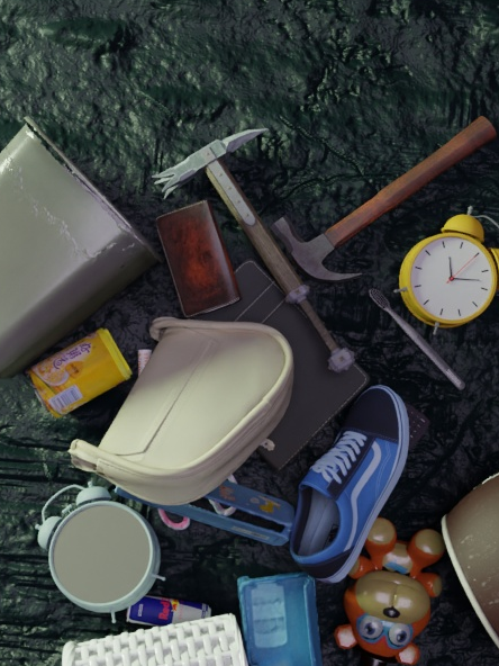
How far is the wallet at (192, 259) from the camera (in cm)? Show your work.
Edges: (182, 207), (214, 310)
Real size ≈ 12.4 cm
Size in the image = √((214 - 182)² + (310 - 207)²) = 108 px
Focal length ≈ 1030 px
Distance = focal length × real size / size in the image = 1030 × 12.4 / 108 = 118.3 cm
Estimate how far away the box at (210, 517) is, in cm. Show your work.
Edges: (116, 488), (288, 542)
Real size ≈ 20.6 cm
Size in the image = √((288 - 116)² + (542 - 488)²) = 180 px
Distance = focal length × real size / size in the image = 1030 × 20.6 / 180 = 117.9 cm
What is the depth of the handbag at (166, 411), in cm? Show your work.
Edges: (256, 322), (138, 498)
Real size ≈ 23.5 cm
Size in the image = √((256 - 138)² + (498 - 322)²) = 212 px
Distance = focal length × real size / size in the image = 1030 × 23.5 / 212 = 114.2 cm
